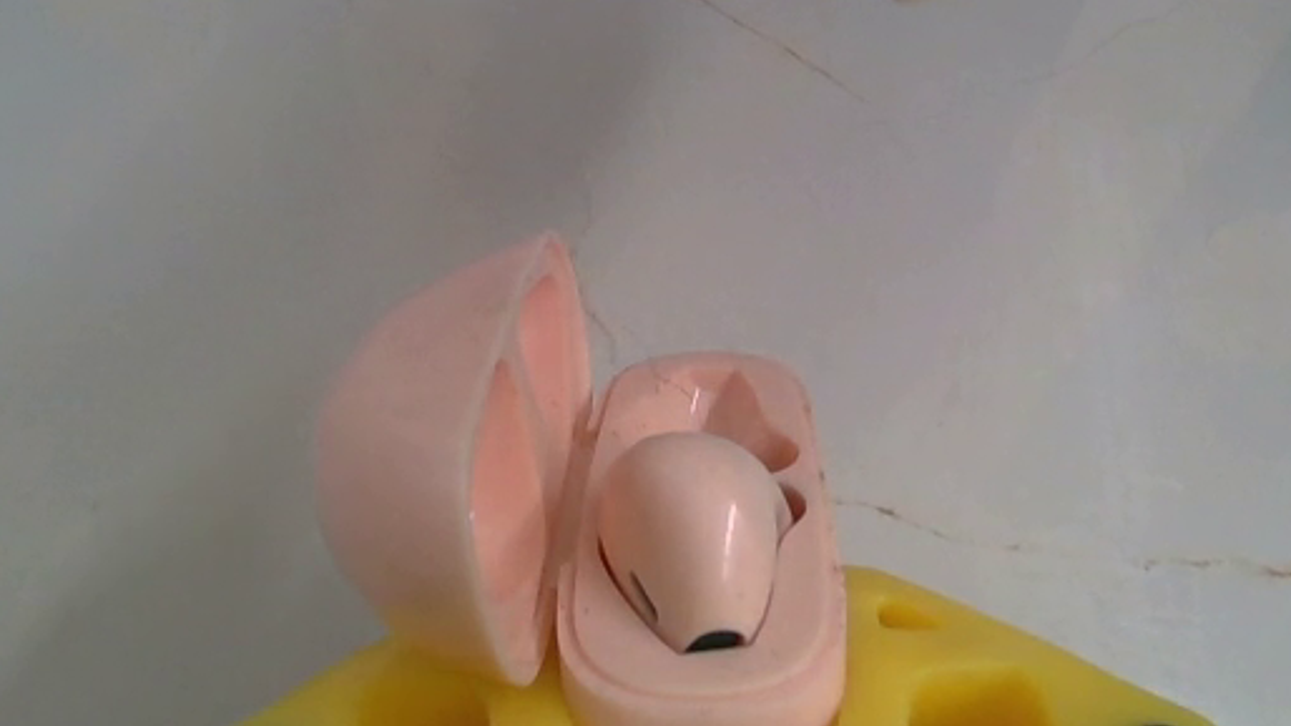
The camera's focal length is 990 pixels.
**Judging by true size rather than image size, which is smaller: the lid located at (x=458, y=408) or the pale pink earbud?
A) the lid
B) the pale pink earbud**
B

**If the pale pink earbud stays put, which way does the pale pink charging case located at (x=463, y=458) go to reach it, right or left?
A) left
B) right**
B

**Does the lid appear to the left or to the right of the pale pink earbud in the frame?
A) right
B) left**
B

